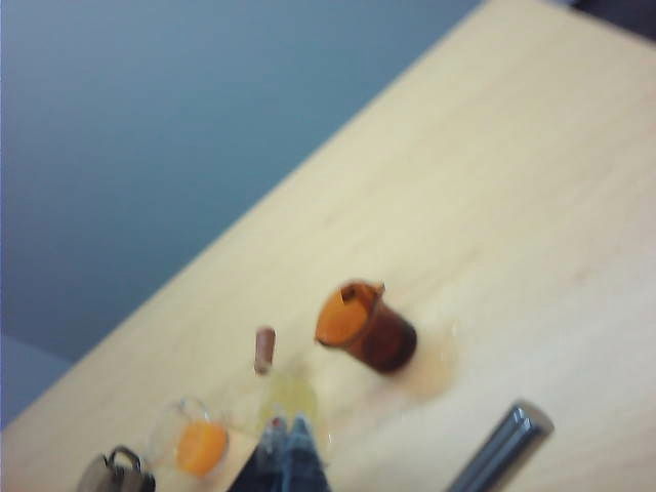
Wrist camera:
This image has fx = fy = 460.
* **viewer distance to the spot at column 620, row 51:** 16 in
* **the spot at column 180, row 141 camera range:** 70 in
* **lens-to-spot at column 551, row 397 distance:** 11 in
